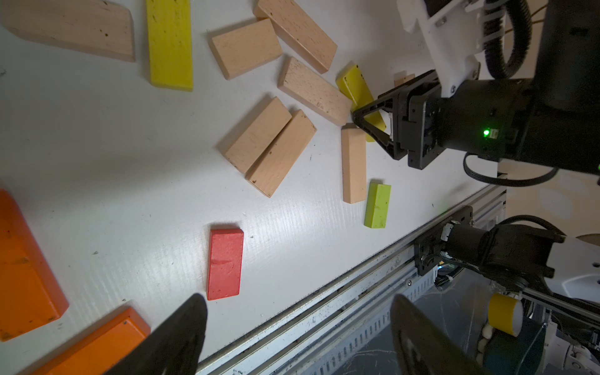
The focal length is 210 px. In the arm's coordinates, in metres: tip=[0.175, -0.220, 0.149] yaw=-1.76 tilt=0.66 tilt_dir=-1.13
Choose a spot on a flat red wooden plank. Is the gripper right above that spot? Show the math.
Flat red wooden plank: pixel (225, 263)
Where the gripper would land: (231, 232)
Offset right in the image ~ -0.007 m
Offset up in the image ~ -0.027 m
Image right, in the arm's axes = (cos(yaw), sin(yaw)) = (cos(-1.76), sin(-1.76)) = (-0.188, -0.982)
Image up, in the arm's axes = (-sin(yaw), cos(yaw)) = (0.982, -0.188)
Move = offset right * image right + offset up * image up = -0.007 * (-0.188, -0.982) + (-0.027) * (0.982, -0.188) = (-0.025, 0.012) m
Target = tip + move = (0.175, -0.220) + (-0.025, 0.012) = (0.150, -0.208) m
Length of the move = sqrt((-0.025)**2 + 0.012**2) = 0.028 m
Lined up (within 0.02 m)? 0.028 >= 0.02, so no
